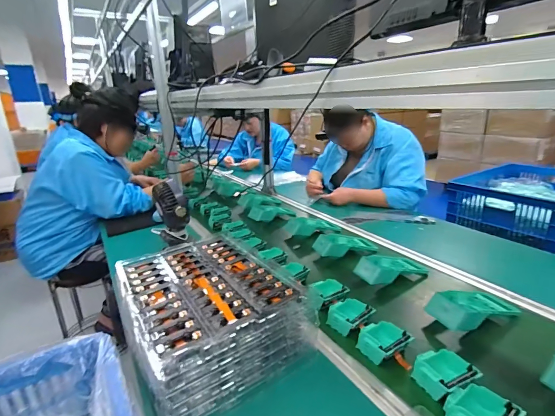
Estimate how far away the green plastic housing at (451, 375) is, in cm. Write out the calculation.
Edges: (411, 376), (482, 373)
Actual size ≈ 11.6 cm
Size in pixels = √((482 - 411)² + (376 - 373)²) = 71 px
Focal length ≈ 330 px
Distance from the camera = focal length × actual size / size in pixels = 330 × 11.6 / 71 = 53.9 cm
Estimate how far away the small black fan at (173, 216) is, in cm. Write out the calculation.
Edges: (170, 179), (169, 245)
Actual size ≈ 20.4 cm
Size in pixels = √((170 - 169)² + (245 - 179)²) = 66 px
Distance from the camera = focal length × actual size / size in pixels = 330 × 20.4 / 66 = 102.0 cm
